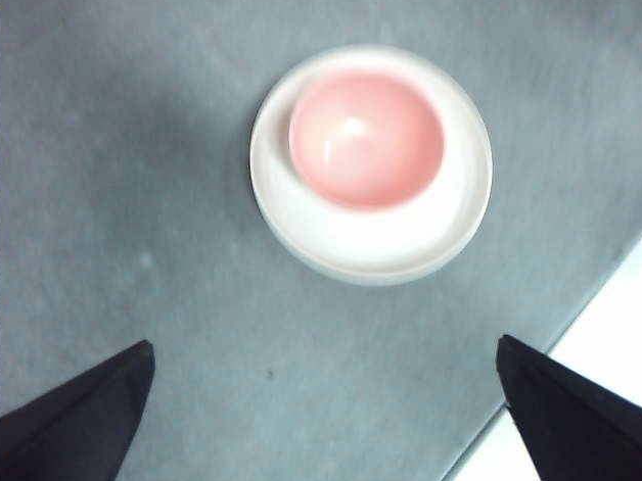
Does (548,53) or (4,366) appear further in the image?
(548,53)

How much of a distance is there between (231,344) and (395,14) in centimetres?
33.4

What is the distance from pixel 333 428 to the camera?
365mm

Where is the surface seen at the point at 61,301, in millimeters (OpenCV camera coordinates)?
(-201, 48, 366)

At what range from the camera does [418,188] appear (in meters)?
0.358

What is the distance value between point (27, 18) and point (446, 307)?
439 mm

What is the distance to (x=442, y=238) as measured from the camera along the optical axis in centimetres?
38.8

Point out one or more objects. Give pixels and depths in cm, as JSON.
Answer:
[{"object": "plate", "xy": [402, 250], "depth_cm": 38.8}, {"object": "bowl", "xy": [366, 137], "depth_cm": 40.5}]

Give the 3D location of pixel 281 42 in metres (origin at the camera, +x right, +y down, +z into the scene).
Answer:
(-0.036, -0.180, 0.423)

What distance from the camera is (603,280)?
1.330 feet

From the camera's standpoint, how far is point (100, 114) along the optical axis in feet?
1.298

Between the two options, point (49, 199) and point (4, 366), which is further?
point (49, 199)

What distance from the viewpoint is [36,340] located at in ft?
1.180

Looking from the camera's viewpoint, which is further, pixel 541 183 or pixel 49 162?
pixel 541 183

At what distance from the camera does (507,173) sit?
0.418 meters

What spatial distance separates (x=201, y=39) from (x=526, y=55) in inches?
11.90

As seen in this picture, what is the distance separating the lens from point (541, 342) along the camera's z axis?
1.281 ft

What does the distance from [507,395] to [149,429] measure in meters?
0.314
